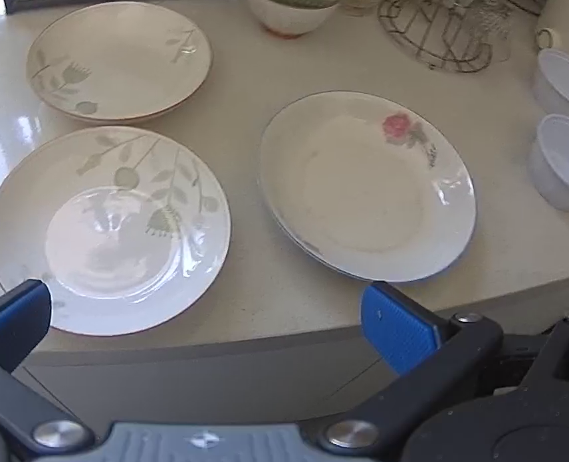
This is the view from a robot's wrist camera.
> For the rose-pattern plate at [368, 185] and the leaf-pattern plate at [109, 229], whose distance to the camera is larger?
the rose-pattern plate
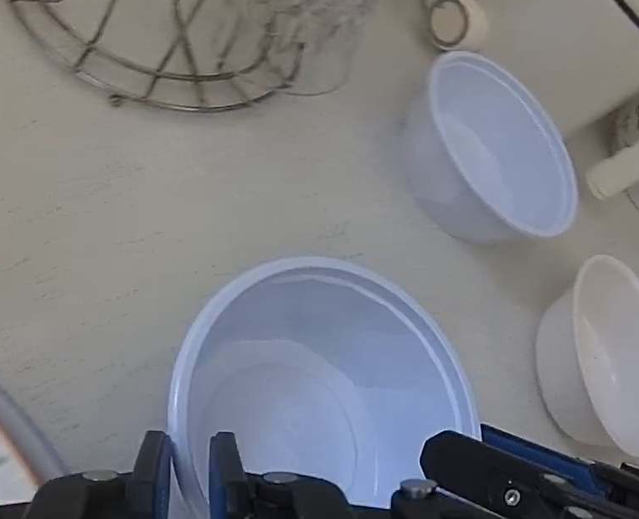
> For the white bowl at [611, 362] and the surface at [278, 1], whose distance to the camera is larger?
the white bowl at [611, 362]
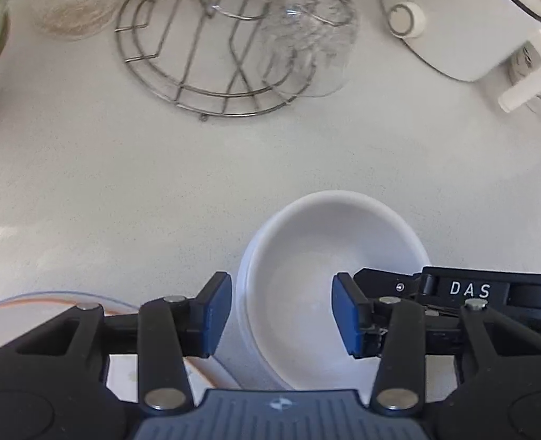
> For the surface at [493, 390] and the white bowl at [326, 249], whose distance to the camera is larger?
the white bowl at [326, 249]
